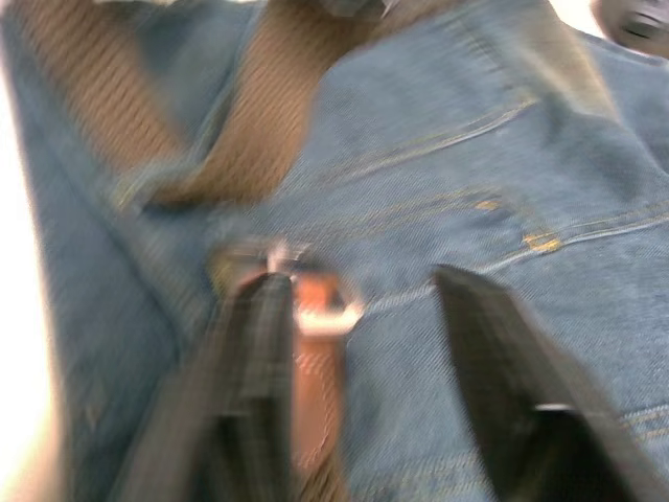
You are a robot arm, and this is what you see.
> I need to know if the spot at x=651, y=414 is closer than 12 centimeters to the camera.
no
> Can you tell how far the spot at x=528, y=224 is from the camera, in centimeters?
Maybe 19.4 centimeters.
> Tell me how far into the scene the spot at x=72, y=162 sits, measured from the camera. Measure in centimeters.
The camera is 16.6 centimeters from the spot at x=72, y=162.
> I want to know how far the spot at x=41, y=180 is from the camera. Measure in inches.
Looks like 6.5 inches.
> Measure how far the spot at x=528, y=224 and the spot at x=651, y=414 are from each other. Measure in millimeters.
roughly 90 millimeters
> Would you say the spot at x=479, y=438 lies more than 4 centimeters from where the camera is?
yes
